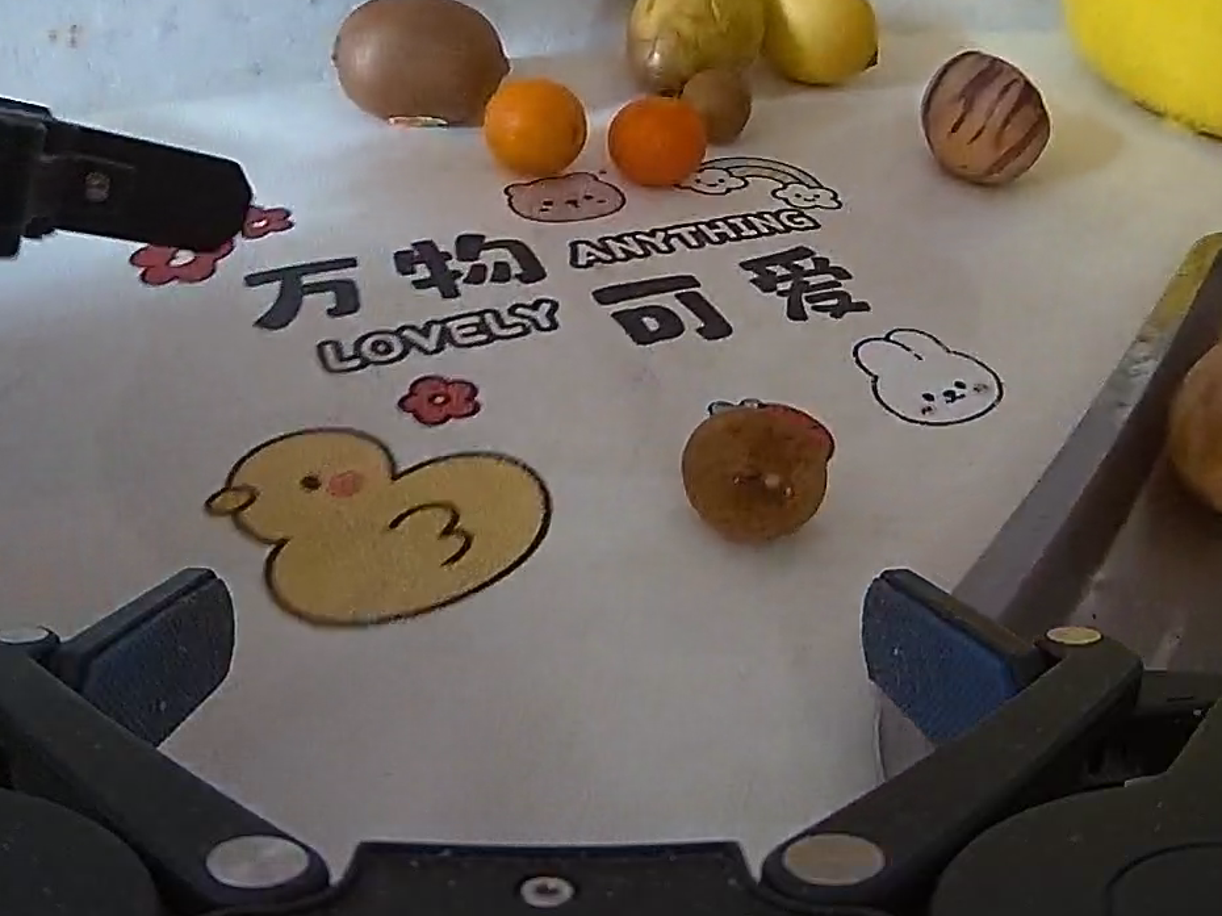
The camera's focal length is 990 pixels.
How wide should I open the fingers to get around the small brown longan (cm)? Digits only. 3.0
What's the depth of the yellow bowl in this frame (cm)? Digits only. 35.7
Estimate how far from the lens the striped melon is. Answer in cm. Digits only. 31.9
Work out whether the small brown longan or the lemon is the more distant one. lemon
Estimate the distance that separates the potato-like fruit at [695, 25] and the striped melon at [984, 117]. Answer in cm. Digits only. 11.6
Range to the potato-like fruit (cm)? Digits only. 36.4
